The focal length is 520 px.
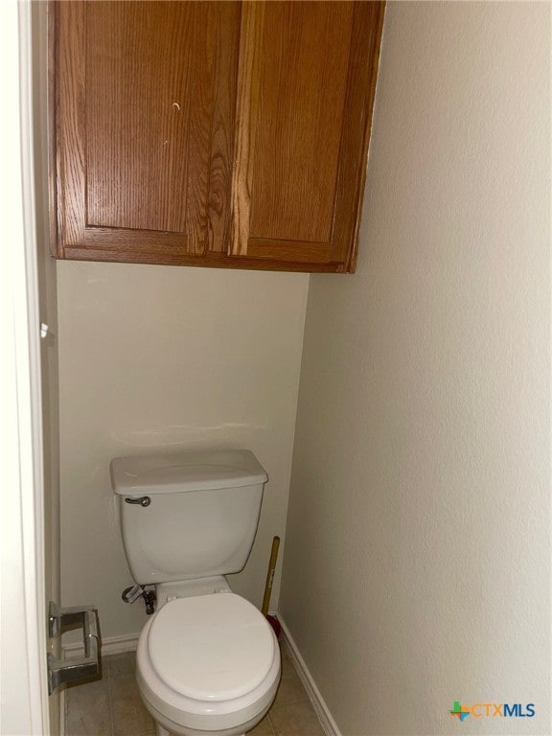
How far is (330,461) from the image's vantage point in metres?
1.60

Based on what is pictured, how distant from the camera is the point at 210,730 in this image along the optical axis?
1194mm

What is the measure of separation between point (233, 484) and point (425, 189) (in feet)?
3.23

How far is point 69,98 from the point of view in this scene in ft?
3.61

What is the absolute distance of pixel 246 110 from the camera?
122 centimetres

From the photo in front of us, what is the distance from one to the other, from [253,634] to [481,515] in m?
0.74

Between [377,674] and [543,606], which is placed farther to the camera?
[377,674]

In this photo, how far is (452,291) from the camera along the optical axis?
1.05 metres

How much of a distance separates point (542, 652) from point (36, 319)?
0.87 m

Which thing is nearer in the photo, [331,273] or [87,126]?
[87,126]

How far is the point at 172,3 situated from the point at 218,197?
41 centimetres

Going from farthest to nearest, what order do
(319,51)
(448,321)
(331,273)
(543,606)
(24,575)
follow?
(331,273)
(319,51)
(448,321)
(543,606)
(24,575)

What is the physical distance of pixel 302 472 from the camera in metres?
1.81

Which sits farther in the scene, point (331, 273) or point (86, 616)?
point (331, 273)

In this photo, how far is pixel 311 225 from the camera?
4.51ft

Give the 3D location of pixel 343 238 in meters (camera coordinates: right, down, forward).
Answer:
(0.18, -0.35, 1.42)

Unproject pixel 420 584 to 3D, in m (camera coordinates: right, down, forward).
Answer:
(0.32, 0.47, 1.14)

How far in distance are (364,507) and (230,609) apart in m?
0.47

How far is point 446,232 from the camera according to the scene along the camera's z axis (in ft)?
3.53

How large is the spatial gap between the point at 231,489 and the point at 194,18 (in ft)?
4.06

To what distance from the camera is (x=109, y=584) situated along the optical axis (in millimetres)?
1767

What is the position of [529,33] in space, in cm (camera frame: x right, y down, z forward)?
(42, -55, 86)

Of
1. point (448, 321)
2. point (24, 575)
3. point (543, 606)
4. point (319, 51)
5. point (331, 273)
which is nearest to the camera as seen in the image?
point (24, 575)
